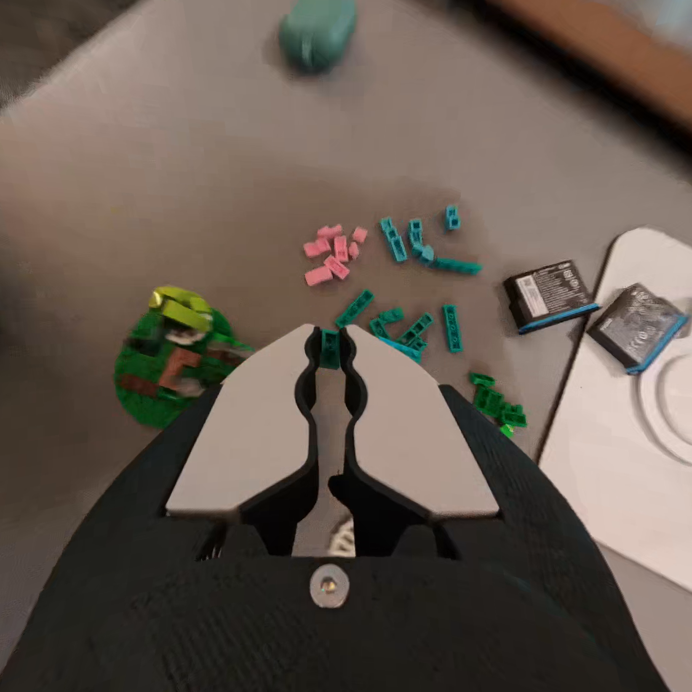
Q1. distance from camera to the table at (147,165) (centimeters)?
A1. roughly 23.3 centimeters

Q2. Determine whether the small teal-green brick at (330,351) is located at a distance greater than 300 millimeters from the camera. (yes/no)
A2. no

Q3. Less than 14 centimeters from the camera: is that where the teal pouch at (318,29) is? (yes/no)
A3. no

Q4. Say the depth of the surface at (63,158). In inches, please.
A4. roughly 8.9 inches

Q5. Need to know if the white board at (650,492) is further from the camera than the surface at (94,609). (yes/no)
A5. yes

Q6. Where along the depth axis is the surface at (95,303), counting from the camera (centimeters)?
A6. roughly 20.8 centimeters

